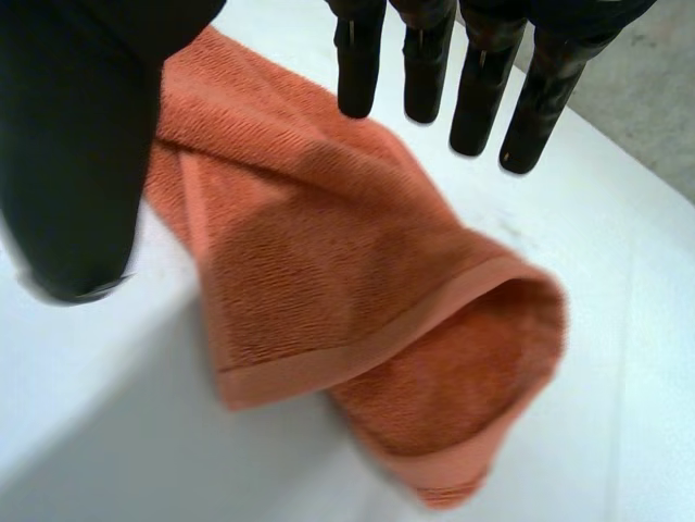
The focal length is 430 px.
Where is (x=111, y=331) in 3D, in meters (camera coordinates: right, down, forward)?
(-0.090, 0.029, 0.165)

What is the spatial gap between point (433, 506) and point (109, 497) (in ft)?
0.403

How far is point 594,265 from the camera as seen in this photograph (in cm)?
35.7

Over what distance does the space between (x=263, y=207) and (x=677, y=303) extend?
1.262ft

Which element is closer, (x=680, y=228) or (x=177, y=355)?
(x=177, y=355)

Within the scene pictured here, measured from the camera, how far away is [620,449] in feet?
0.808

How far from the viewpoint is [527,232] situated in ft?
1.117

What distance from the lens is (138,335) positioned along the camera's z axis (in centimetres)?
16.9

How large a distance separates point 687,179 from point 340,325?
0.623 meters

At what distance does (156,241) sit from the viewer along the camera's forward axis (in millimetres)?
196

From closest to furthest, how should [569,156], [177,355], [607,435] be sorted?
1. [177,355]
2. [607,435]
3. [569,156]

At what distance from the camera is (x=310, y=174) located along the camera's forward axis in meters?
0.231

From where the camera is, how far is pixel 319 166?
0.230 m

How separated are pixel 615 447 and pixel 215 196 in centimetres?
26.4

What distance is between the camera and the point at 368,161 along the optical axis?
24.0 centimetres

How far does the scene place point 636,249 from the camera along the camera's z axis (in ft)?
1.354

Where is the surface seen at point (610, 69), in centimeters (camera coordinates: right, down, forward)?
(35.3, -24.9, 55.9)

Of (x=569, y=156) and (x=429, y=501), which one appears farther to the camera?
(x=569, y=156)

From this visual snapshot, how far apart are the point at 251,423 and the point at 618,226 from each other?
41.4 centimetres

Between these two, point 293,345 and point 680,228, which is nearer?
point 293,345

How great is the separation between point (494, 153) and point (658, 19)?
0.327 meters

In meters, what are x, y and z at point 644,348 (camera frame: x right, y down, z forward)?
(0.226, 0.068, 0.318)

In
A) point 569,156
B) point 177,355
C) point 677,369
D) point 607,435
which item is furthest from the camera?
point 569,156
